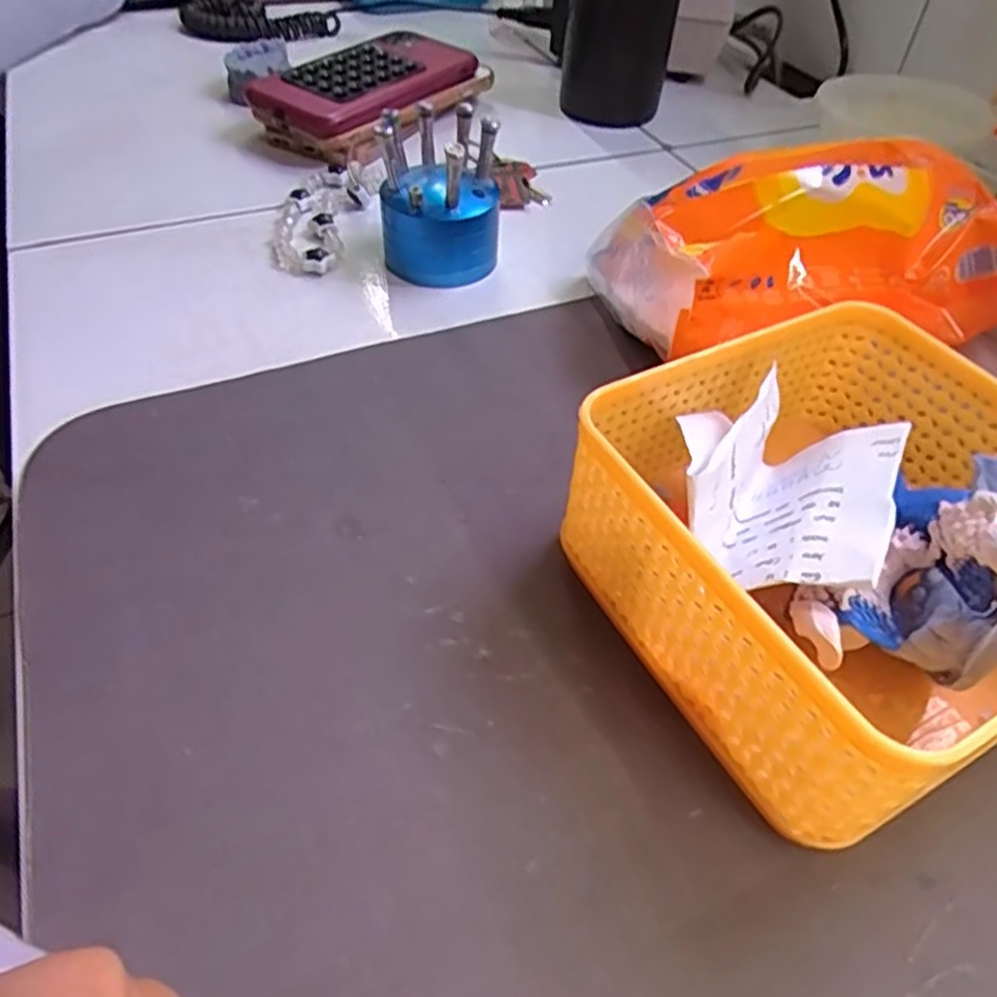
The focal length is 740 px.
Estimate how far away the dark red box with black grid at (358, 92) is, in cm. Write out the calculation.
Opposite edges: (268, 141), (488, 67)
True span ≈ 15.3 cm
Span in pixels = √((488 − 268)² + (141 − 67)²) = 232 px
Distance = focal length × true span ÷ span in pixels = 740 × 15.3 ÷ 232 = 48.8 cm
